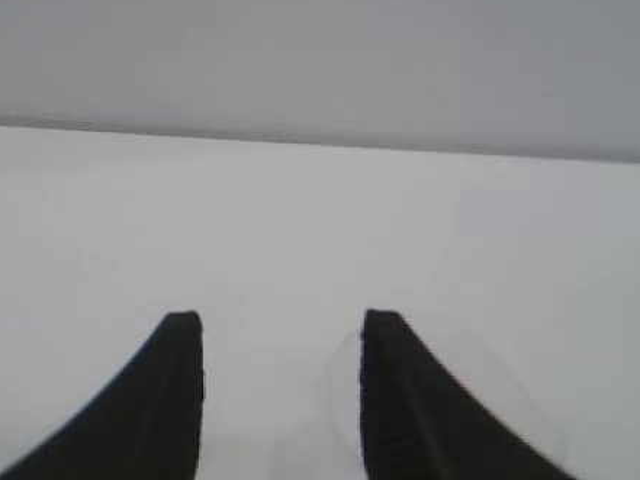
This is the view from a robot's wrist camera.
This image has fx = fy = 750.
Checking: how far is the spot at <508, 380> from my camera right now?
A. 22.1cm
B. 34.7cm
B. 34.7cm
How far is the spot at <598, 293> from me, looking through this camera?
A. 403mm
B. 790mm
A. 403mm
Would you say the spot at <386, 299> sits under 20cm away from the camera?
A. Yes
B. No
B. No
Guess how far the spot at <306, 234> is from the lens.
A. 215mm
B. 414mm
B. 414mm
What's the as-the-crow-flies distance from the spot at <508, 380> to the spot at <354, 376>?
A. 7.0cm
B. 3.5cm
A. 7.0cm
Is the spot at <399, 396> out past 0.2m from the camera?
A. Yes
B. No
B. No
